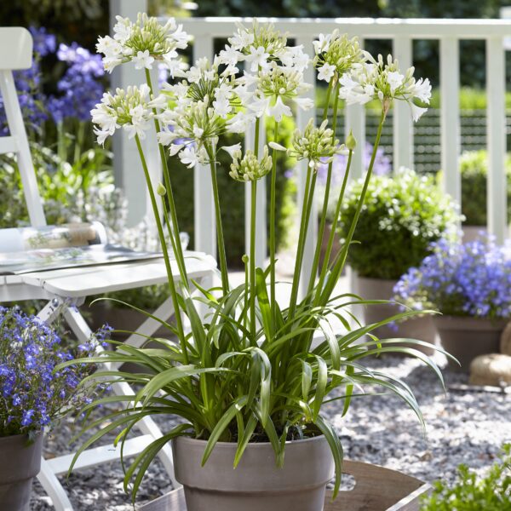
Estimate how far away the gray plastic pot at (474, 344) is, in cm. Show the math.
Endpoints: (434, 321), (506, 321)
Physical span ≈ 16.4 cm
Span in the image = 506 − 434 = 72 px
Focal length ≈ 2010 px
Distance = focal length × physical span / span in the image = 2010 × 16.4 / 72 = 457.8 cm
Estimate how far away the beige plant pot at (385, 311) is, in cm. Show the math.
Endpoints: (357, 279), (433, 352)
Physical span ≈ 26.2 cm
Span in the image = √((433 − 357)² + (352 − 279)²) = 105 px
Distance = focal length × physical span / span in the image = 2010 × 26.2 / 105 = 501.5 cm
